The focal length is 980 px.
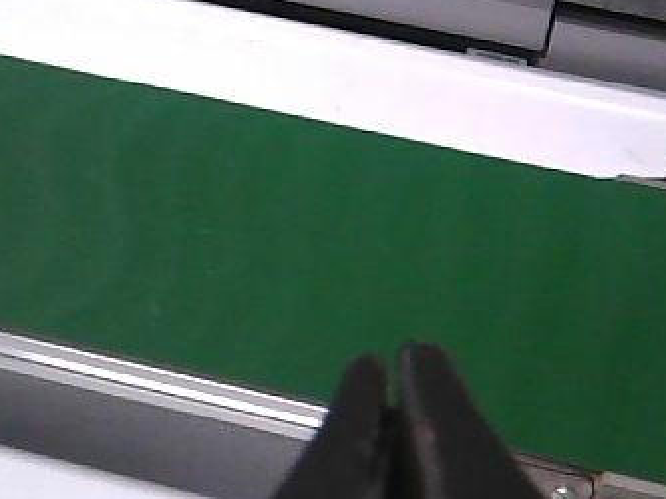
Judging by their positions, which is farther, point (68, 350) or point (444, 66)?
point (444, 66)

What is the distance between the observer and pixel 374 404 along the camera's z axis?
9.9 cm

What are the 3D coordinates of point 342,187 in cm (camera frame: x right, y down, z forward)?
(0.4, -2.6, 40.9)

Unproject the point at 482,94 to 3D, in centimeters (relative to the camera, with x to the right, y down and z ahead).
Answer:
(8.9, -9.3, 57.8)

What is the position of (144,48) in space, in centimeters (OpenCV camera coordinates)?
(-11.5, -12.3, 59.7)

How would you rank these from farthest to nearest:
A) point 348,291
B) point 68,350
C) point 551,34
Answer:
point 551,34, point 348,291, point 68,350

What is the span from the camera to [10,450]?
1.302ft

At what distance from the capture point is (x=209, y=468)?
0.374m

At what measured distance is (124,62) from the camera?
23.09 inches

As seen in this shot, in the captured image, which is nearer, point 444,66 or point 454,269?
point 454,269

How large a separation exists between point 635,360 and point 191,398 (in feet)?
0.513

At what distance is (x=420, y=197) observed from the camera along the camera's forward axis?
40.8 cm

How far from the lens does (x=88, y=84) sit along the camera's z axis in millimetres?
451

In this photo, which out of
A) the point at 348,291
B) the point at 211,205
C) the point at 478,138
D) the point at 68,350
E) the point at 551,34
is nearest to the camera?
the point at 68,350

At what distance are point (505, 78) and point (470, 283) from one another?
0.252 meters

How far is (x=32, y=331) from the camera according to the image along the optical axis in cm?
35.0

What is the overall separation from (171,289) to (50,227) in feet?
0.190

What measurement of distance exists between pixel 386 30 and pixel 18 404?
347mm

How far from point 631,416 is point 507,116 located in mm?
267

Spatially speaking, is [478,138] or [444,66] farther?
[444,66]

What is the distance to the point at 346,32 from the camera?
62.1 centimetres

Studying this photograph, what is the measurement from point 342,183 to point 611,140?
213 mm

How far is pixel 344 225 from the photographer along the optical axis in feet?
1.290
